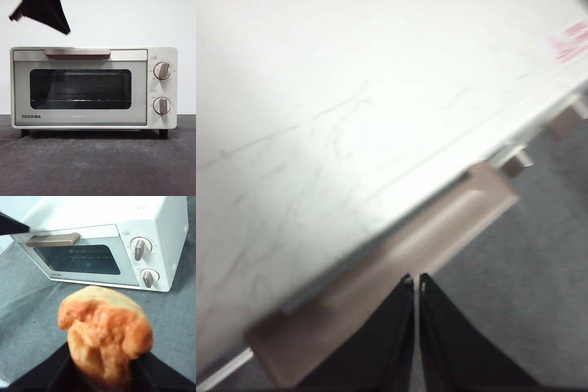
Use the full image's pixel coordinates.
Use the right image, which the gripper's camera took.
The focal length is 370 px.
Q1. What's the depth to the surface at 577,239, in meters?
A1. 0.419 meters or so.

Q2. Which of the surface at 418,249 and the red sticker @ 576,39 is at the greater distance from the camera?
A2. Farther: the red sticker @ 576,39

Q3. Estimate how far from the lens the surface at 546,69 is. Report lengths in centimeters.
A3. The depth is 21.2 centimeters.

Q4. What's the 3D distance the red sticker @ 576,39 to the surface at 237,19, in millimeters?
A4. My estimate is 195 millimeters.

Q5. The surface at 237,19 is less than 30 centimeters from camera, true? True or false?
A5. True

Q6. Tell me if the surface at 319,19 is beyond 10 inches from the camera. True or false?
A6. False

